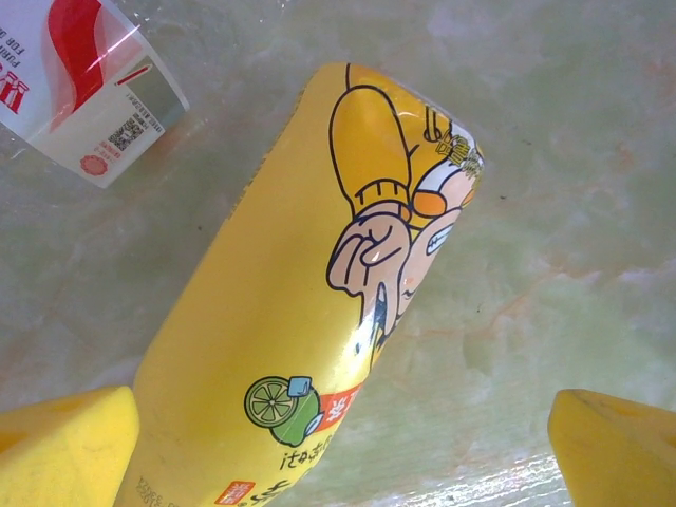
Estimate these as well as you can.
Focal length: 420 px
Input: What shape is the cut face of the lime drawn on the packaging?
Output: Round, like a wheel with segments
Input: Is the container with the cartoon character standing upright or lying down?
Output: It is lying down on its side.
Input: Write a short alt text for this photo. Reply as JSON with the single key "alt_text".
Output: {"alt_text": "A yellow container with cartoon artwork on a marbled surface between two yellow gripper tips, with a clear item with a red and white label in the corner."}
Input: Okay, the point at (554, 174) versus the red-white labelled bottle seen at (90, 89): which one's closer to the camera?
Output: The red-white labelled bottle seen at (90, 89)
